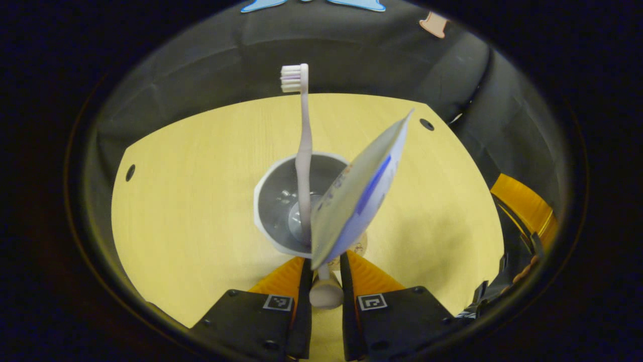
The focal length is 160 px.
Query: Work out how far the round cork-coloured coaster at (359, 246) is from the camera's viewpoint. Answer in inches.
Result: ~8.2 inches
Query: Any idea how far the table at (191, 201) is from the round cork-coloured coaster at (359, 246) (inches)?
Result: ~11.2 inches
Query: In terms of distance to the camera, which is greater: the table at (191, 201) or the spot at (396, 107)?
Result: The spot at (396, 107)
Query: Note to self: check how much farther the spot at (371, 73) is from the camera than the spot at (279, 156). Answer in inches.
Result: ~4.6 inches
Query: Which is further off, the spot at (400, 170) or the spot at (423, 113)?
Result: The spot at (423, 113)
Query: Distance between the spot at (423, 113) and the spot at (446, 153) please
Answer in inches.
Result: ~7.9 inches
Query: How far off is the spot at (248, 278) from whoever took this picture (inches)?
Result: ~6.5 inches
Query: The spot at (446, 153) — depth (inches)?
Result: ~13.8 inches
